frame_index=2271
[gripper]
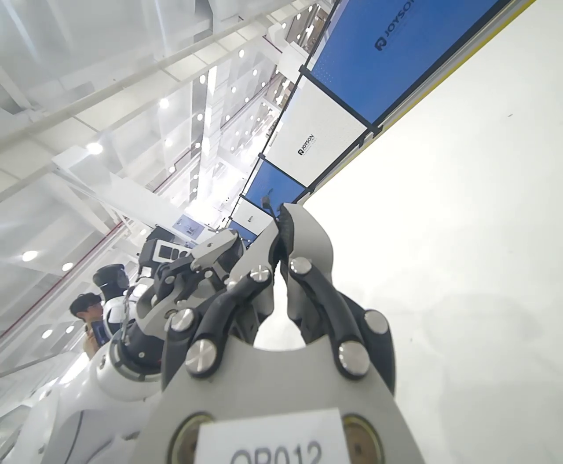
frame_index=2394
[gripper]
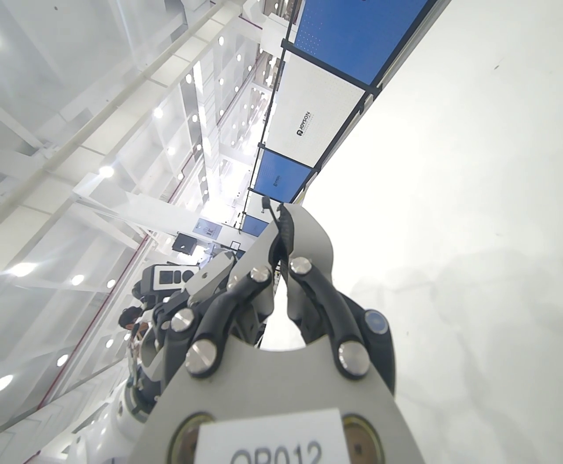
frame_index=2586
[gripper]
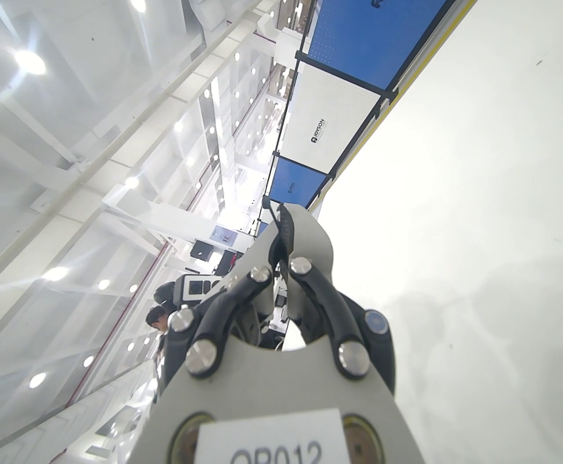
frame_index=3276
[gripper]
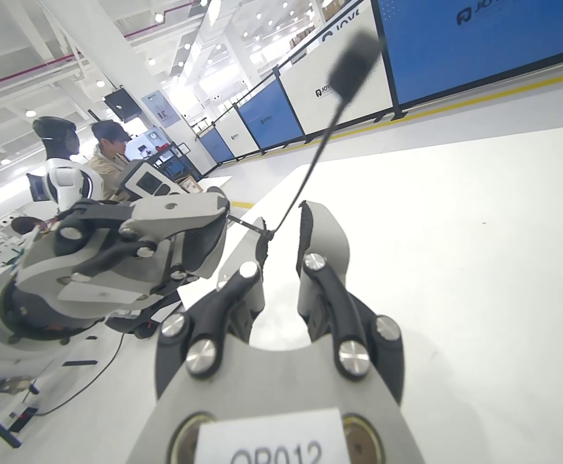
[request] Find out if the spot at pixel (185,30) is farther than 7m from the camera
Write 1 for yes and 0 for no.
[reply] 0
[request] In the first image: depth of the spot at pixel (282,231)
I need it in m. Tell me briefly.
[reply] Approximately 0.12m.
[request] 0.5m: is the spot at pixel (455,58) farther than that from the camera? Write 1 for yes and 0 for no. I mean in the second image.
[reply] 0
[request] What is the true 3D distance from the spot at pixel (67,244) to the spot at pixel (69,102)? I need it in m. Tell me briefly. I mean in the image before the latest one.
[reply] They're about 2.03m apart.
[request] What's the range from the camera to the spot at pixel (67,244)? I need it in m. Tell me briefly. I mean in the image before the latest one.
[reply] 2.73m from the camera.
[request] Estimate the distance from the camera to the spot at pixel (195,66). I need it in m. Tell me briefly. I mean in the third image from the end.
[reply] The depth is 4.17m.
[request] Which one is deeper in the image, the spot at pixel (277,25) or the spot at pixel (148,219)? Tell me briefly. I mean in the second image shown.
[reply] The spot at pixel (277,25) is the more distant one.
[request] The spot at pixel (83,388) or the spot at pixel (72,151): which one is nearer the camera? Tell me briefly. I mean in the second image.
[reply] The spot at pixel (72,151), it seems.
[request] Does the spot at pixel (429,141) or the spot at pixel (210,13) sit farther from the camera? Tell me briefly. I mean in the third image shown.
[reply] Farther: the spot at pixel (210,13)
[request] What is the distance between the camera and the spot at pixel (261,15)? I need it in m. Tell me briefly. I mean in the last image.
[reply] Roughly 4.43m.
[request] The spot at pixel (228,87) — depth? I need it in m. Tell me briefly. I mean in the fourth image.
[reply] Approximately 5.00m.
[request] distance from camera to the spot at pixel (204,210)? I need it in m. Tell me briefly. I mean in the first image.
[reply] Maybe 5.60m.
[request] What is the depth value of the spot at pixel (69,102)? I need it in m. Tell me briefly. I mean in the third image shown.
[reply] 2.76m, roughly.
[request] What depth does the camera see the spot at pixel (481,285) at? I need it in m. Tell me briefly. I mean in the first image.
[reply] Looks like 0.14m.
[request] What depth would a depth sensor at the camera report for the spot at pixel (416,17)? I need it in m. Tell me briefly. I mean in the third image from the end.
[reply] Roughly 1.49m.
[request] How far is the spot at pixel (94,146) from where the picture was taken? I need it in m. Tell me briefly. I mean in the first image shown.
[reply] Roughly 3.16m.
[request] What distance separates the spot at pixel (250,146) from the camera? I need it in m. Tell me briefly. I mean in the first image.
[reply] The depth is 6.04m.
